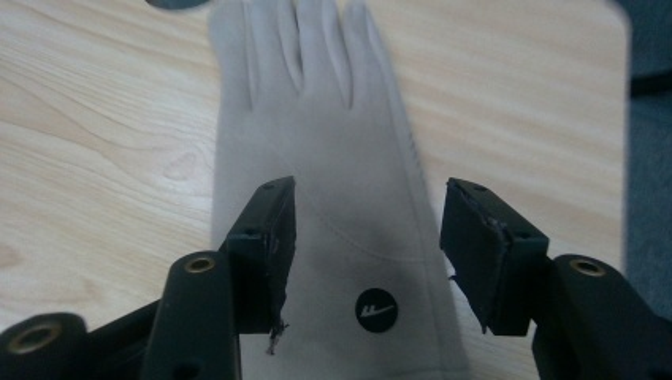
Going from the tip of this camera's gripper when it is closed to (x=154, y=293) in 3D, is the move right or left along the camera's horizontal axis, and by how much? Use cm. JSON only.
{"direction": "left", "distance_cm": 7.7}

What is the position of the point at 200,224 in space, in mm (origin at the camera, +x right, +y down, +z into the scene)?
(-55, 14, 140)

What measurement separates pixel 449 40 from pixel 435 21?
1.5 cm

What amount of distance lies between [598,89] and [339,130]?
13.6cm

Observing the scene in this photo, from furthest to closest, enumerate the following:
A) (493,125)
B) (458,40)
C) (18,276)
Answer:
1. (458,40)
2. (493,125)
3. (18,276)

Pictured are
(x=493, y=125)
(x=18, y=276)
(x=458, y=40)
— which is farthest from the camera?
(x=458, y=40)

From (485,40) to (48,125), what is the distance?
0.221 m

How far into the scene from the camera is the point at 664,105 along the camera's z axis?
2.916 feet

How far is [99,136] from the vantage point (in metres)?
0.156

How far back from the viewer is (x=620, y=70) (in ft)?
0.590

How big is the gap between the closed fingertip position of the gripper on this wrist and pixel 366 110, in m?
0.066

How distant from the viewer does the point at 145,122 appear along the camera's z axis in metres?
0.159

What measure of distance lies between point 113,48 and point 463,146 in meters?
0.183

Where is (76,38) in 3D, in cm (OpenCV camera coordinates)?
(-13.6, -7.9, 17.9)

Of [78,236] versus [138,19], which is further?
[138,19]

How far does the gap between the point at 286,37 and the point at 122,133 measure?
0.090 m

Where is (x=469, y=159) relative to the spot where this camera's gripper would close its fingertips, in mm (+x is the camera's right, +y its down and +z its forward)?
(52, -20, 43)

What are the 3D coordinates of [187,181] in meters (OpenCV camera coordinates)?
(-0.063, -0.004, 0.147)

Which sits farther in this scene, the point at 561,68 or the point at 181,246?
the point at 561,68

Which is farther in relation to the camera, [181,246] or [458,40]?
[458,40]

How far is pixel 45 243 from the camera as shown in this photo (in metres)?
0.135

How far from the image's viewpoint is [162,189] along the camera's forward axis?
0.146 m

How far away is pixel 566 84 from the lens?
0.573 feet

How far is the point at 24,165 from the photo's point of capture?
0.149m

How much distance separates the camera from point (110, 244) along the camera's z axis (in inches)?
5.34

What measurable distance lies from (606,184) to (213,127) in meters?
0.179

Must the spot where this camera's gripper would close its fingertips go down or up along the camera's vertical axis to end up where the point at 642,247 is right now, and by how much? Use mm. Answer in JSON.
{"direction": "down", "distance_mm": 119}
